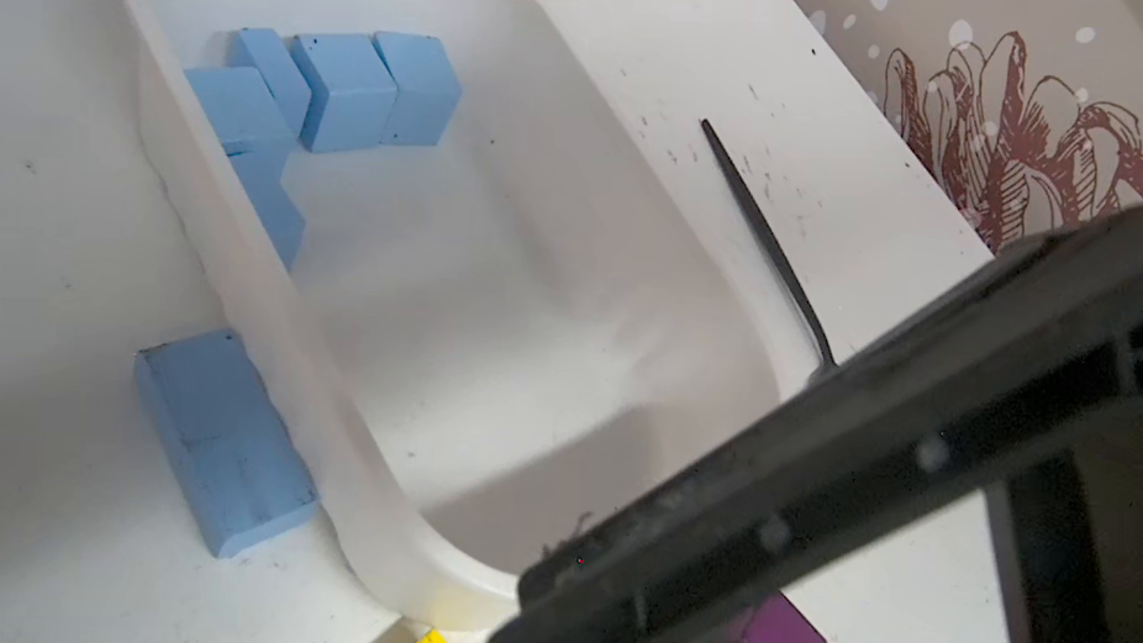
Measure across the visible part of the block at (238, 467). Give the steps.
Real size ≈ 6.3 cm
Edges: (181, 341), (270, 537)
Apparent size = √((270 − 181)² + (537 − 341)²) = 215 px
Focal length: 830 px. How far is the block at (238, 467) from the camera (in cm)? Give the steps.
Distance from the camera = focal length × real size ÷ apparent size = 830 × 6.3 ÷ 215 = 24.3 cm
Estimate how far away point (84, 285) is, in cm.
25.8
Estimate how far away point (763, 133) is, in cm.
51.8
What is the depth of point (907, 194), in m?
0.577
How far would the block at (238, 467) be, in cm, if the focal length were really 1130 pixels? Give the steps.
Distance from the camera = focal length × real size ÷ apparent size = 1130 × 6.3 ÷ 215 = 33.1 cm
